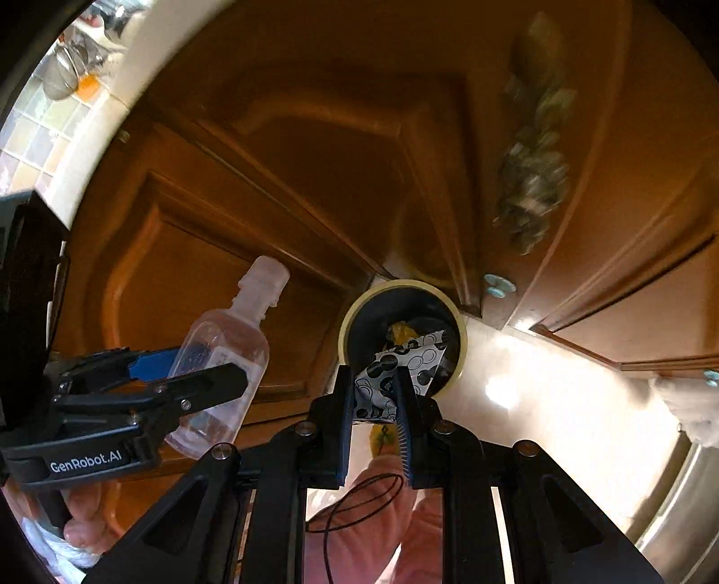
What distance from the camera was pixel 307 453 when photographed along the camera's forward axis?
0.066 metres

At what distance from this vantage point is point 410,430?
7.4cm

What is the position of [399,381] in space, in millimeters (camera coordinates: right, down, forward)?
(12, 28, 100)

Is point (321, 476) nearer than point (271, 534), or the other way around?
point (271, 534)

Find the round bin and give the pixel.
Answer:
[346, 332]

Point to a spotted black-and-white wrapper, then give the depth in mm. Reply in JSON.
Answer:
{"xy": [375, 385], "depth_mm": 112}

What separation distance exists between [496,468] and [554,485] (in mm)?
17

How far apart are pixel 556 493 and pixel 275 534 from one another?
0.210ft

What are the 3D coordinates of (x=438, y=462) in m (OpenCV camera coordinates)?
(0.019, 0.042, 0.064)

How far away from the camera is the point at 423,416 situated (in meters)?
0.081

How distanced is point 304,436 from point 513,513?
57 millimetres

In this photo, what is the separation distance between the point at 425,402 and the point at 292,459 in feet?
0.158

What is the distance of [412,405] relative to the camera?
0.280 ft

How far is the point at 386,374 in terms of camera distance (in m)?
0.115

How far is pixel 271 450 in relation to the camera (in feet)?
0.202

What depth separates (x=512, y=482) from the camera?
0.053m

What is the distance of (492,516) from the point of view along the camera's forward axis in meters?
0.040
